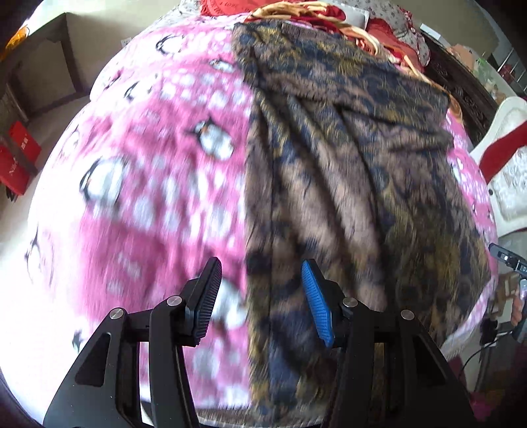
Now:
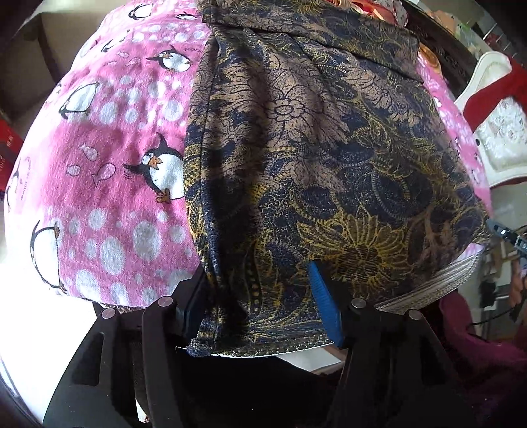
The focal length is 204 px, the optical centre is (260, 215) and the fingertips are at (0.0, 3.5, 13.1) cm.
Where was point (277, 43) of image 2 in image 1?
[323, 120]
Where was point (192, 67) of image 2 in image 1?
[236, 154]
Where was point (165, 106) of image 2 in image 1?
[210, 214]
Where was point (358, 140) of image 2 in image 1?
[389, 246]
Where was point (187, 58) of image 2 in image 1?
[229, 136]
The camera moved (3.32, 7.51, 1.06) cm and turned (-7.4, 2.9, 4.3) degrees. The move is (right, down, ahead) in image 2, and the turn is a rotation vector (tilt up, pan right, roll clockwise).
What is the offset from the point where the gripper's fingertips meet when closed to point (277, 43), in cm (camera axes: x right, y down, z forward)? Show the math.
Same point in image 1: (323, 120)
Lens distortion: too large to triangulate
Depth ≈ 18.2 cm
Right of the camera ≈ 2.0 cm
Down from the camera ≈ -21.1 cm
From the fingertips = (right, down, depth) - fingertips = (2.0, -21.1, 18.2) - (0.0, 3.5, 13.1) = (2.0, -24.6, 5.1) cm
Between the fingers? no
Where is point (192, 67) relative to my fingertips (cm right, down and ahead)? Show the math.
Same point in image 1: (236, 154)
Lens distortion: too large to triangulate
Depth ≈ 15.9 cm
Right of the camera ≈ -7.0 cm
Down from the camera ≈ -15.1 cm
From the fingertips = (right, down, depth) - fingertips = (-7.0, -15.1, 15.9) - (0.0, 3.5, 13.1) = (-7.0, -18.6, 2.8) cm
Between the fingers? no
